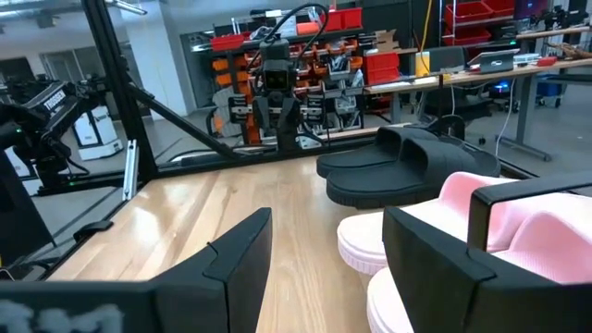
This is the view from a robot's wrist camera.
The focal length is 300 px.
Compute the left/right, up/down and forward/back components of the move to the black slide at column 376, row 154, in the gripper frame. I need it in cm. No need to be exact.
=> You'd move 12 centimeters right, 10 centimeters down and 37 centimeters forward.
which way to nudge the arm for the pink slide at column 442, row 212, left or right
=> Right, judging by the image.
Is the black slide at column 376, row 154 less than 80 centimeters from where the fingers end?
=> Yes.
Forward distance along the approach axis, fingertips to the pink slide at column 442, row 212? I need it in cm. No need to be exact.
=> 18 centimeters more.
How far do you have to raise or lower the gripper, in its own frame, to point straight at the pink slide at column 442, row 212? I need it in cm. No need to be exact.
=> The gripper's vertical error to the pink slide at column 442, row 212, expressed in its own frame, is 10 centimeters down.
